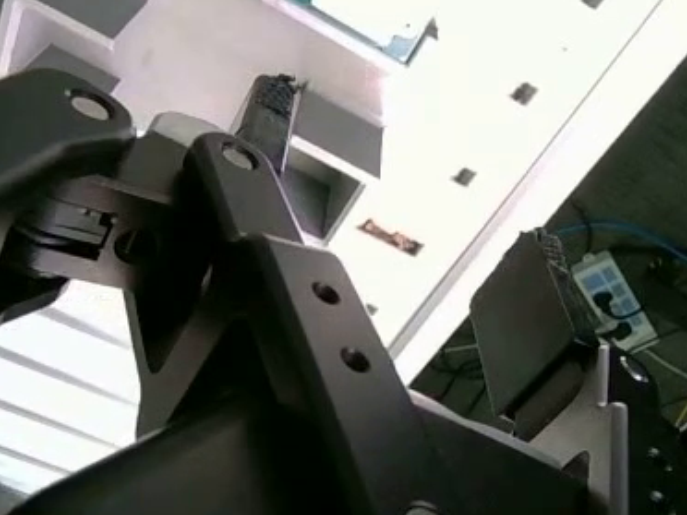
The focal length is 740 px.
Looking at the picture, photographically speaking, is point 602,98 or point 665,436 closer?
point 665,436

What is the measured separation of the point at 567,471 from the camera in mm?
107

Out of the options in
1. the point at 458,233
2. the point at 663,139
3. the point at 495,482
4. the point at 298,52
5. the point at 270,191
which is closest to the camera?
the point at 495,482

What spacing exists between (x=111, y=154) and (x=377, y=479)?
6.2 centimetres

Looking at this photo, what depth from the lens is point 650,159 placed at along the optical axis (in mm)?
1168

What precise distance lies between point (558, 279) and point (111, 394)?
0.298m

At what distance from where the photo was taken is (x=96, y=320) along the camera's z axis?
0.355 meters

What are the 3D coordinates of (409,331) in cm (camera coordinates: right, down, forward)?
(3.1, 3.5, 34.7)

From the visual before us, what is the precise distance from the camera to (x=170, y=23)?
0.264 metres

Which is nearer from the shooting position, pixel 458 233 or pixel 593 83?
pixel 593 83

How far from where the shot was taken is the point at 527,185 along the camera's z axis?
29.9 cm

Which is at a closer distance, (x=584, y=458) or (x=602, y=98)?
(x=584, y=458)

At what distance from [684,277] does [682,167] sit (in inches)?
8.32

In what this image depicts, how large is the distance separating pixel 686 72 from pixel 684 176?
0.561 ft

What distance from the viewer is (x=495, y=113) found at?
28.3cm

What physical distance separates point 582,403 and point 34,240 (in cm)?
8.8

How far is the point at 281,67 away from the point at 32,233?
0.604ft

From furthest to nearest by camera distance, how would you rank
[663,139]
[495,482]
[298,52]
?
[663,139]
[298,52]
[495,482]

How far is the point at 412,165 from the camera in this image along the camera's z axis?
0.972 feet

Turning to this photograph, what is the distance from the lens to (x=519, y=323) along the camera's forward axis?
146 mm

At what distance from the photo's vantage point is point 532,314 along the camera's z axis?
0.473ft

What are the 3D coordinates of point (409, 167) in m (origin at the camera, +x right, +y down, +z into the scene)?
(0.026, -0.035, 0.297)

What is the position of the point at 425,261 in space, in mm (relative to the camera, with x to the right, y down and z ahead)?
(36, 2, 324)
